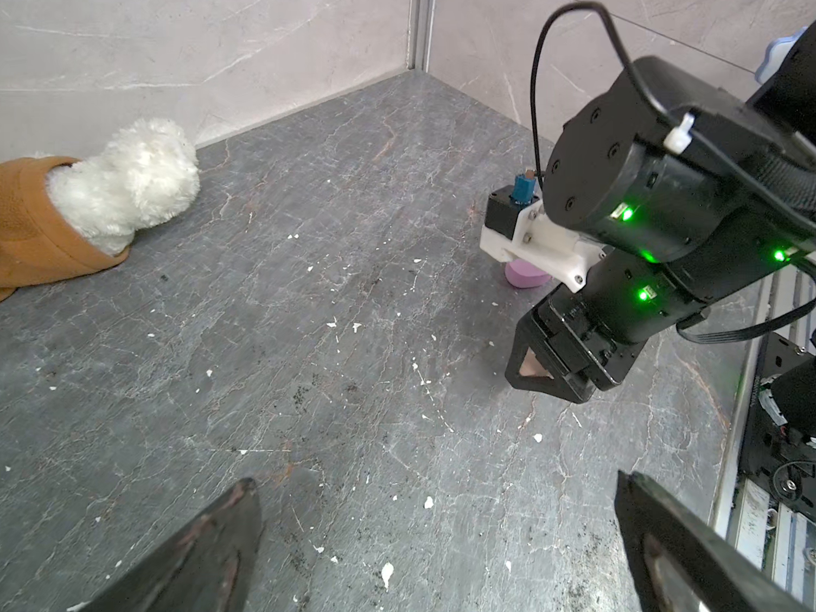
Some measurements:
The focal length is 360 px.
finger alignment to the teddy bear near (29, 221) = left: 12.9 inches, then up: 0.2 inches
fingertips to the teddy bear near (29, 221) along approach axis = 9.0 inches
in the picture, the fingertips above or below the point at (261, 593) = above
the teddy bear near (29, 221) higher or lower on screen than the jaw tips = higher
